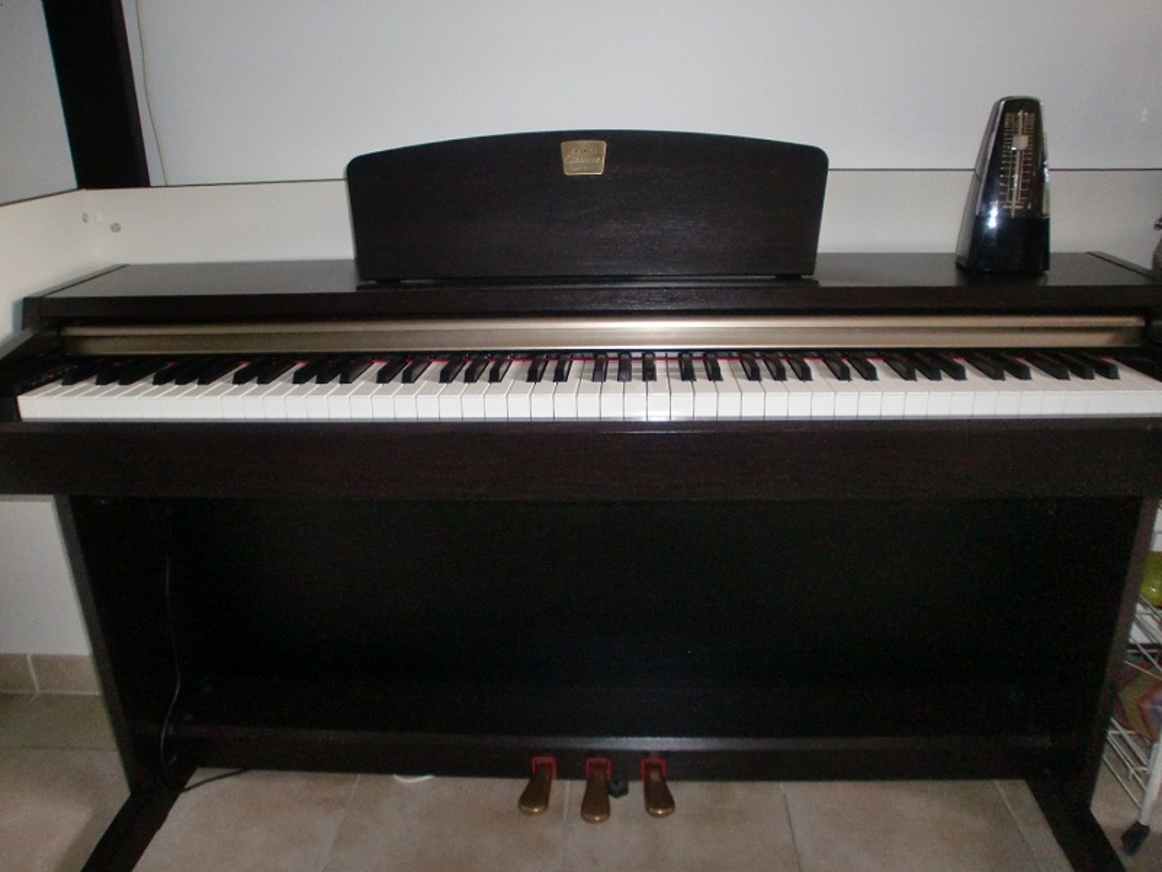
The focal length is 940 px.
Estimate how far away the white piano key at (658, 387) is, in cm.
101.2
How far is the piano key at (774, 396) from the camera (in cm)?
100.5
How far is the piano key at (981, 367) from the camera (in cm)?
101.2
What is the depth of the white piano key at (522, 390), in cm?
102.3
